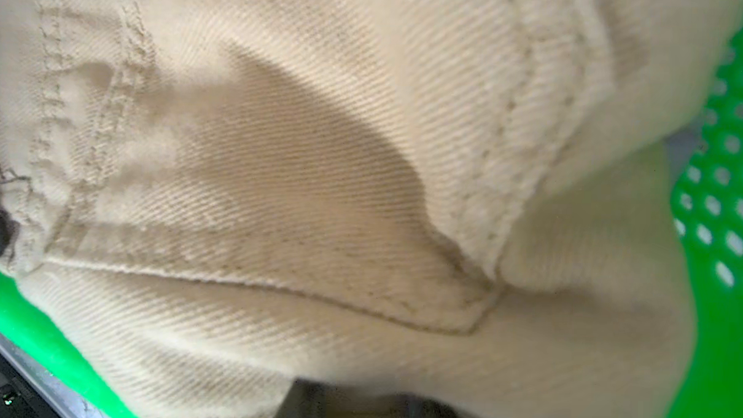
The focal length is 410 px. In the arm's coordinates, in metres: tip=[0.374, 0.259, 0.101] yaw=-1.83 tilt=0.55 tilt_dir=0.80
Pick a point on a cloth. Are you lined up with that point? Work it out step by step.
Cloth: at (307, 48)
Where the gripper would land: (370, 393)
Error right in the picture ≈ -0.016 m
Error up in the picture ≈ 0.072 m
Picture right, in the arm's axes = (cos(yaw), sin(yaw)) = (cos(-1.83), sin(-1.83)) = (-0.256, -0.967)
Picture up, in the arm's axes = (-sin(yaw), cos(yaw)) = (0.967, -0.256)
Move = error right × picture right + error up × picture up = -0.016 × (-0.256, -0.967) + 0.072 × (0.967, -0.256) = (0.074, -0.003) m
New position = tip + move = (0.374, 0.259) + (0.074, -0.003) = (0.448, 0.256) m
Distance to move = √(0.074² + (-0.003)²) = 0.074 m
Lined up (within 0.02 m)? 0.074 ≥ 0.02, so no
